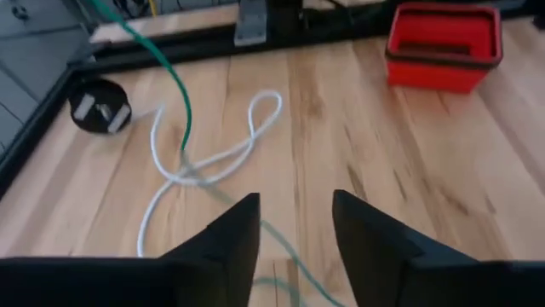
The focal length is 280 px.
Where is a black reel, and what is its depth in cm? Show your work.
Pixel: (100, 111)
Edges: (100, 78), (100, 133)
Span in pixels = 133 - 78 = 55 px
Real span ~ 7.0 cm
Depth = focal length * real span / span in pixels = 280 * 7.0 / 55 = 35.6 cm
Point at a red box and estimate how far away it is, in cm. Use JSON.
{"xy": [444, 47], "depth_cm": 36.2}
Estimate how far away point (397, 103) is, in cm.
33.2
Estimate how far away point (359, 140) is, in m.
0.307
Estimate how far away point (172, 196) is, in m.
0.299
